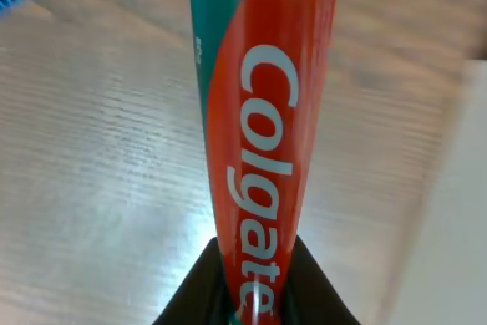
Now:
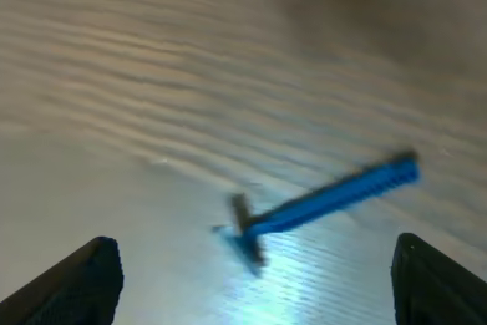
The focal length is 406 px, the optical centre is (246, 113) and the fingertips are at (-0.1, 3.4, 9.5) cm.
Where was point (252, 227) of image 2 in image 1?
out of view
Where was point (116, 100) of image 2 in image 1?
out of view
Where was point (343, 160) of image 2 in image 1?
out of view
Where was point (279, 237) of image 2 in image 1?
out of view
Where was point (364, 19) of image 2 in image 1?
out of view
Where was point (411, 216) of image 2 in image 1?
[109, 3]
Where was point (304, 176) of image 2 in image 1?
out of view
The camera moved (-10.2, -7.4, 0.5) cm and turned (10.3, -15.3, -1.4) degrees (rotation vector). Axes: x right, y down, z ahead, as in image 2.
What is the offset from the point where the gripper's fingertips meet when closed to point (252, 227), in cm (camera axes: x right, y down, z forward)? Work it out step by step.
Match in image 1: out of view, so can't triangulate
Depth ≈ 24.2 cm
Right of the camera = (x − centre x) × depth ÷ focal length = (252 − 246) × 24.2 ÷ 406 = 0.4 cm
Down from the camera = (y − centre y) × depth ÷ focal length = (227 − 113) × 24.2 ÷ 406 = 6.8 cm
From the fingertips = (right, down, depth) − fingertips = (0.4, 6.8, 24.2) − (-0.1, 3.4, 9.5) = (0.5, 3.4, 14.7) cm
Is that point where the fingertips would close? no
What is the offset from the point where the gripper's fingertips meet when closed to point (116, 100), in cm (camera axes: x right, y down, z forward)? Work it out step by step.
Match in image 1: out of view, so can't triangulate
Depth ≈ 25.9 cm
Right of the camera = (x − centre x) × depth ÷ focal length = (116 − 246) × 25.9 ÷ 406 = -8.3 cm
Down from the camera = (y − centre y) × depth ÷ focal length = (100 − 113) × 25.9 ÷ 406 = -0.8 cm
From the fingertips = (right, down, depth) − fingertips = (-8.3, -0.8, 25.9) − (-0.1, 3.4, 9.5) = (-8.2, -4.2, 16.4) cm
Is that point where the fingertips would close? no
